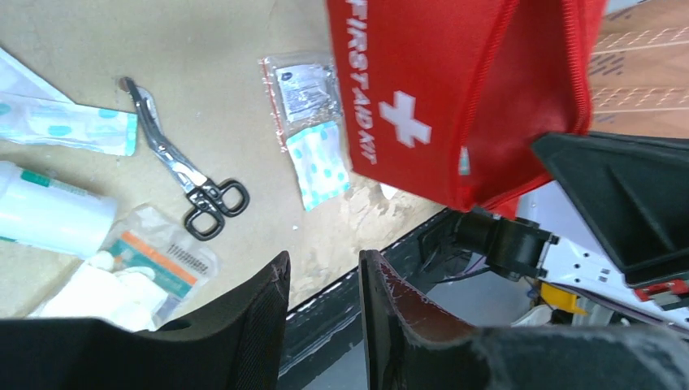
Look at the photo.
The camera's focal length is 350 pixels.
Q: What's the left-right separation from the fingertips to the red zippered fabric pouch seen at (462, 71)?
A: 5.7 centimeters to the right
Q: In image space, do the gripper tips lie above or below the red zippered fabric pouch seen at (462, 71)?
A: below
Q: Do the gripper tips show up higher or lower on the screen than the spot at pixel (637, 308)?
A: higher
